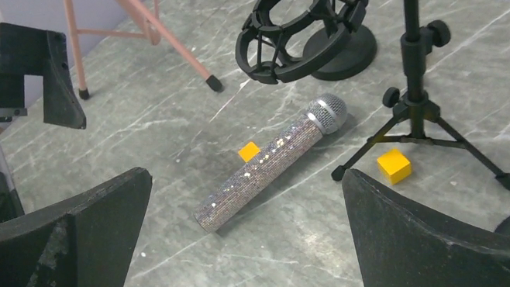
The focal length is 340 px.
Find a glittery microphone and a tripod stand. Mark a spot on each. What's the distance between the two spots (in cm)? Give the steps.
Glittery microphone: at (322, 119), depth: about 40.8 cm
Tripod stand: at (416, 109), depth: about 32.1 cm
Difference in the image plane: about 7.4 cm
Depth difference = 40.8 - 32.1 = 8.7 cm
Total distance = sqrt(difference in the image plane^2 + depth difference^2) = sqrt(7.4^2 + 8.7^2) = 11.4 cm
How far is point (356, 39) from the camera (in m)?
0.490
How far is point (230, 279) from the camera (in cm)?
38.6
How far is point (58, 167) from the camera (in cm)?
63.4
